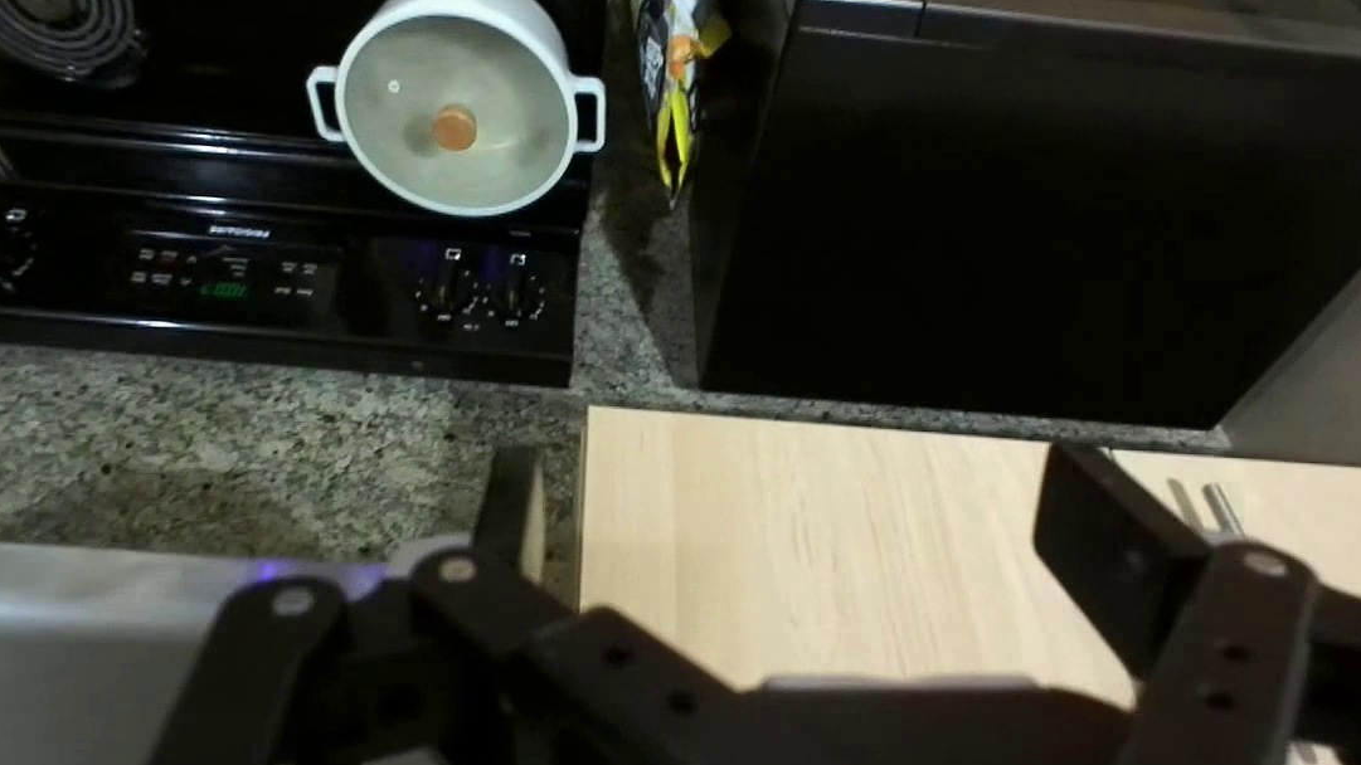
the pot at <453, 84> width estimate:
24.2cm
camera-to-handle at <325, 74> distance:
95.4cm
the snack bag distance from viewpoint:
85.2cm
